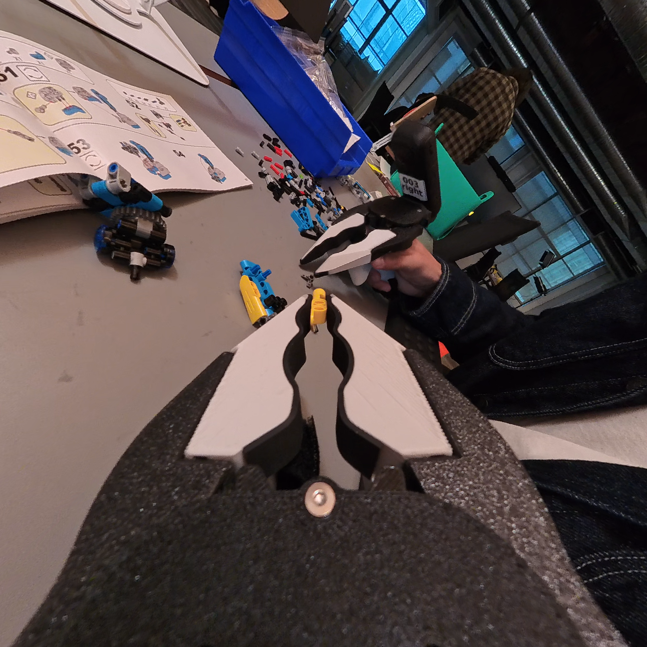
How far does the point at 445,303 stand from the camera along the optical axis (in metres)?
0.392

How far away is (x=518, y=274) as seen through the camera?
138.76 inches

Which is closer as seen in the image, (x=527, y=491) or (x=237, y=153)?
(x=527, y=491)

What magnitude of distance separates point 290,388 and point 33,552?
106 mm

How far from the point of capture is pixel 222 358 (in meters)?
0.091

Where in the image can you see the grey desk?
(105,350)

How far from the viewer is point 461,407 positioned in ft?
0.244

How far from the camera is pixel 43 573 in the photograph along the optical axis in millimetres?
91

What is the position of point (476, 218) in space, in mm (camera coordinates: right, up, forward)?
(2615, 1794, 4625)

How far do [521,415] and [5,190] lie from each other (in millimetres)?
422

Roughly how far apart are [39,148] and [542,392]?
0.411m

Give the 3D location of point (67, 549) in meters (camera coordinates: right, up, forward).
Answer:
(-0.091, -0.080, 0.097)

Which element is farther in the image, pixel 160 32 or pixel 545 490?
pixel 160 32

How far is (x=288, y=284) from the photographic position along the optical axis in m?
0.278

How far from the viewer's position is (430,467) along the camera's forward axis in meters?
0.061

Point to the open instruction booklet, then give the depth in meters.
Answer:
[105,115], 0.202 meters

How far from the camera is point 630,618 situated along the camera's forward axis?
0.447 feet

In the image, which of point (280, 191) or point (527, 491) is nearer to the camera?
point (527, 491)

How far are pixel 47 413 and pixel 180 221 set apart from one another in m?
0.161
